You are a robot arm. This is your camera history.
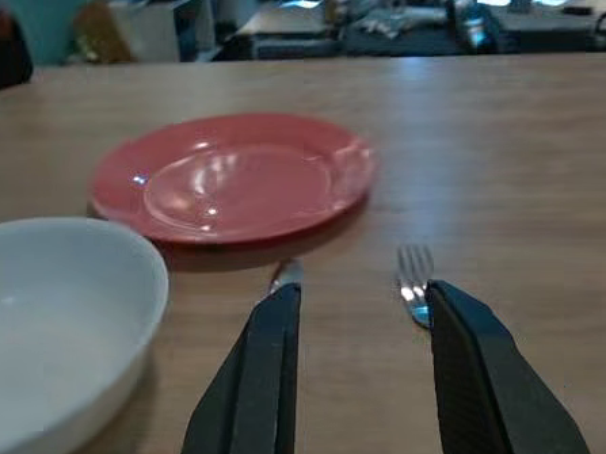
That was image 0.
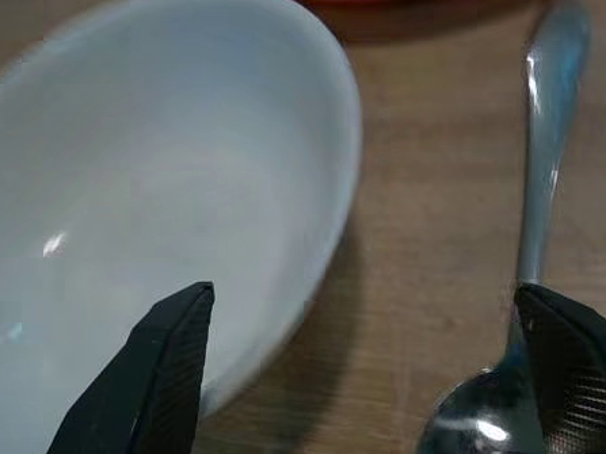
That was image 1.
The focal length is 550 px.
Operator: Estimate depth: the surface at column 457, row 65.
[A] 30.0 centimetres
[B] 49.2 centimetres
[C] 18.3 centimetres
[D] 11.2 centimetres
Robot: C
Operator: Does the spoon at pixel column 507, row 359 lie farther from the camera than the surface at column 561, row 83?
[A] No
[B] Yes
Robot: A
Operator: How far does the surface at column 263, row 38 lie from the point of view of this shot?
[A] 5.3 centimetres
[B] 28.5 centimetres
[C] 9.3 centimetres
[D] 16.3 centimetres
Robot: D
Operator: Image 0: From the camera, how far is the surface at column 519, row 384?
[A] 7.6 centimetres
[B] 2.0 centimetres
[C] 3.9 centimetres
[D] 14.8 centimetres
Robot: A
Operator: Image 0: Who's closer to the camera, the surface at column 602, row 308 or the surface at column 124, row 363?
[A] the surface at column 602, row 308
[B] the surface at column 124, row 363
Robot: B
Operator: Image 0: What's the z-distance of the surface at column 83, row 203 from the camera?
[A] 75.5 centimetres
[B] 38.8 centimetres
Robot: B
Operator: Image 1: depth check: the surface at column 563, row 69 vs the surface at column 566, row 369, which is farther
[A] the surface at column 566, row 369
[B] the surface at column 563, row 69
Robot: B
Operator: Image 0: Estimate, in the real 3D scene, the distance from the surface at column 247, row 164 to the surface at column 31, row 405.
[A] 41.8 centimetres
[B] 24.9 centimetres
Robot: B
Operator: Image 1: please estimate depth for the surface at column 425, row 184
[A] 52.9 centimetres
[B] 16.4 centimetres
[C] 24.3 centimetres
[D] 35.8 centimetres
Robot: B
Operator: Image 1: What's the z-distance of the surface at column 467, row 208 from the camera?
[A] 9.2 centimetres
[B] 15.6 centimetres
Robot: B
